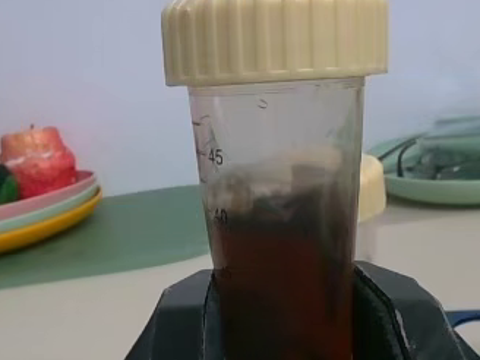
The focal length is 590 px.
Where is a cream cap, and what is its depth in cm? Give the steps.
Position in the image: (278, 32)
Edge pixels: (162, 41), (387, 26)
Span in pixels = √((387 − 162)² + (41 − 26)²) = 225 px
Real span ≈ 3.1 cm
Distance from the camera = focal length × real span / span in pixels = 590 × 3.1 / 225 = 8.1 cm
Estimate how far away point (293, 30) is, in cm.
7.4
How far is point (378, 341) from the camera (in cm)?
7.9
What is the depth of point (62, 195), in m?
0.51
